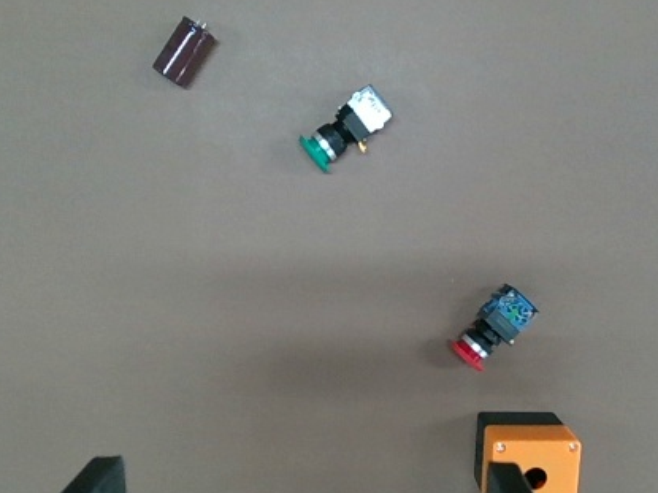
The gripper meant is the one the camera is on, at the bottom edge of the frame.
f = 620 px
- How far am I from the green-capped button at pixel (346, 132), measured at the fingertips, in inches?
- About 15.5 inches.
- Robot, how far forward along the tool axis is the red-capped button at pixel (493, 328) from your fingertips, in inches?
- I'd say 14.8 inches.
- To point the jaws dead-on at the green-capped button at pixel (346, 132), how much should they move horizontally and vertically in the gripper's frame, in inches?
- You'd move 0.4 inches right and 4.7 inches up.
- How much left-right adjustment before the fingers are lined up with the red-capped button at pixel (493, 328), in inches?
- About 5.6 inches right, I think.
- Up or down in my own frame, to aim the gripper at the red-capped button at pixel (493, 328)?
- Shift down.
